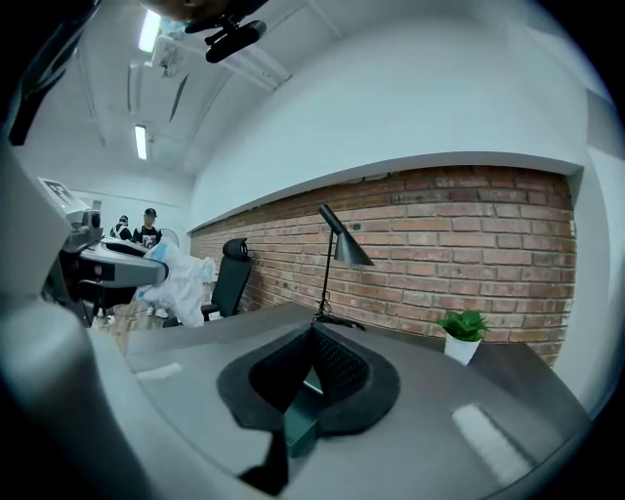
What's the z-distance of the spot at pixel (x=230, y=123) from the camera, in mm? Estimated at 1912 mm.
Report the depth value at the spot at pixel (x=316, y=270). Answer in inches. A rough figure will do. I'd say 32 in.
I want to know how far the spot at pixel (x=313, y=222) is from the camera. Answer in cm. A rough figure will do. 86 cm from the camera.
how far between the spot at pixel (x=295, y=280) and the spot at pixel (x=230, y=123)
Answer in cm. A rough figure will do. The distance is about 290 cm.
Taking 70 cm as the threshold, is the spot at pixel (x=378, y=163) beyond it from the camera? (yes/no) No
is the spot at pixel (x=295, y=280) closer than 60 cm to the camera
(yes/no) No
